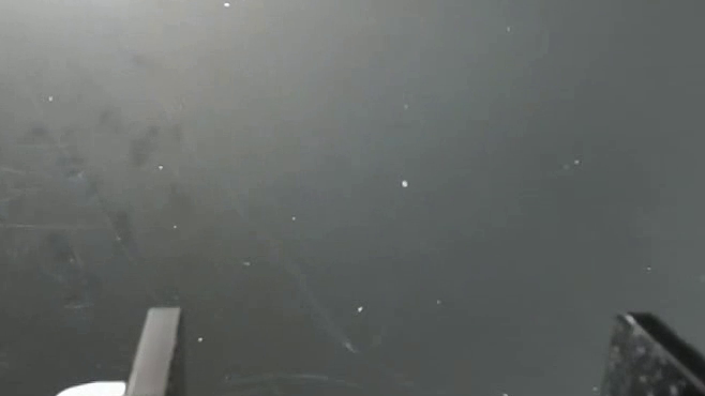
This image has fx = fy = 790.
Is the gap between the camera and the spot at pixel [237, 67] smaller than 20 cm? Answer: no
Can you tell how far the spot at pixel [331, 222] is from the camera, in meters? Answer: roughly 0.352 m
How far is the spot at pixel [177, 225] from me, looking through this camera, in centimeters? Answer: roughly 35.2 cm
